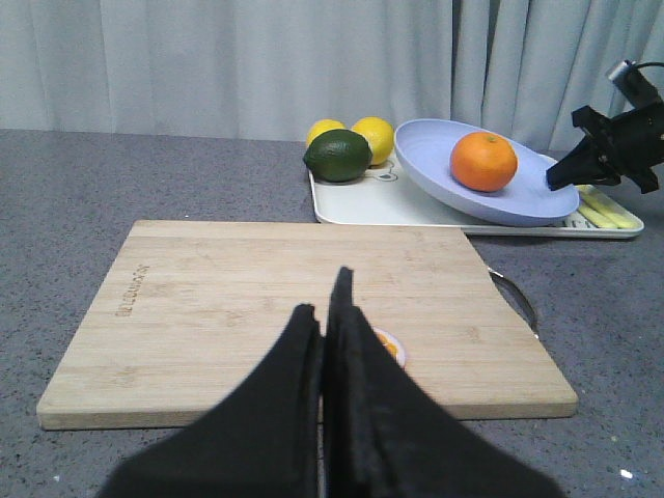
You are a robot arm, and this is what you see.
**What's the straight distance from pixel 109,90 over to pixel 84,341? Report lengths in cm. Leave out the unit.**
52.3

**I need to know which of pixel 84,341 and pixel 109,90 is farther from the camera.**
pixel 109,90

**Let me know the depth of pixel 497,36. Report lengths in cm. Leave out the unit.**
77.7

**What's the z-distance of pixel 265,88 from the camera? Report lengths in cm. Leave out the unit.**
78.0

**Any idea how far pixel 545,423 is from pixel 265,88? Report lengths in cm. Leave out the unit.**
61.2

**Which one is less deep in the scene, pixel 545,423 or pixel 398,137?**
pixel 545,423

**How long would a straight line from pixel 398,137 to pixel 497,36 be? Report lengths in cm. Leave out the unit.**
28.2

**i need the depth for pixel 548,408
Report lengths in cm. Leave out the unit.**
32.8

